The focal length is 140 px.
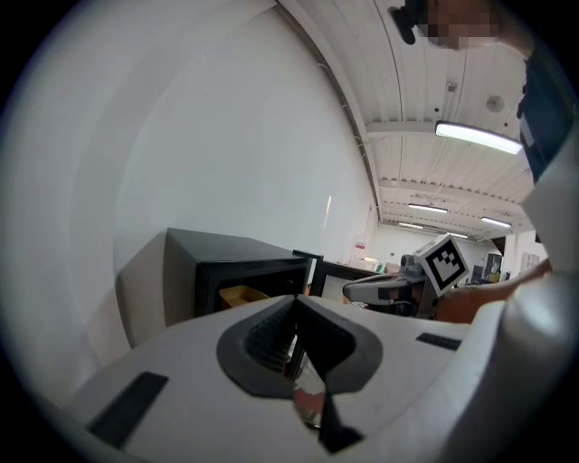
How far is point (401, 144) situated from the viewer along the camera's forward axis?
66.85 inches

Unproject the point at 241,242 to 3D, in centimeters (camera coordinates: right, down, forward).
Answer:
(-17.4, 4.6, 44.3)

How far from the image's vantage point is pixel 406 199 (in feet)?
11.271

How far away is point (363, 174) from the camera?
2.395m

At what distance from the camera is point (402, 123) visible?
4.186 ft

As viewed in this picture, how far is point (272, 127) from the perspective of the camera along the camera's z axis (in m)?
0.653

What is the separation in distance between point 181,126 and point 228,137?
19.5 cm

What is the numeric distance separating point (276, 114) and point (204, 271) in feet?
2.829

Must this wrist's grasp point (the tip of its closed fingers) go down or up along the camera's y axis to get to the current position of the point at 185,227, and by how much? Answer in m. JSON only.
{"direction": "up", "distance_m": 0.060}

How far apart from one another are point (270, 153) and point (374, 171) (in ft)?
8.966

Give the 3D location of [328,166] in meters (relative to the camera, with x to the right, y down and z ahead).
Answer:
(0.348, -0.603, 1.229)

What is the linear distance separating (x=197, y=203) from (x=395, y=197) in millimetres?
4776

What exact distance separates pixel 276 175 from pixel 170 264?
0.651m

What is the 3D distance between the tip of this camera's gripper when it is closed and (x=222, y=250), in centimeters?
22.5

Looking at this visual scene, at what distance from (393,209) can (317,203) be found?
428.8 cm

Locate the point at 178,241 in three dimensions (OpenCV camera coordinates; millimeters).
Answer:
(-245, 27, 243)

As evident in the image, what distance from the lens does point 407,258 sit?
184mm

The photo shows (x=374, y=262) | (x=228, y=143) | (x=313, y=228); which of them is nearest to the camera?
(x=228, y=143)

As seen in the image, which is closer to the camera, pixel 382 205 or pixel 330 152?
pixel 330 152

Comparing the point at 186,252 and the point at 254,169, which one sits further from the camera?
the point at 254,169

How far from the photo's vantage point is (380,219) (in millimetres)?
4587

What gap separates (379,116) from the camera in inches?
54.26

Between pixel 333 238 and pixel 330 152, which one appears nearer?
pixel 330 152

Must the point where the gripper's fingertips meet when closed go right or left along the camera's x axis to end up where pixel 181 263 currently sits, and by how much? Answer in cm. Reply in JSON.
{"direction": "left", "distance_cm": 21.8}

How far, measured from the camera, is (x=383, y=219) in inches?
176.54

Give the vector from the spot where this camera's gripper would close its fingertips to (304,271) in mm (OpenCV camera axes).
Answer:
(32, 94, 347)

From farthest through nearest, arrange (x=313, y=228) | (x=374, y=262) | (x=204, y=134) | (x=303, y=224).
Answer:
(x=374, y=262) → (x=313, y=228) → (x=303, y=224) → (x=204, y=134)
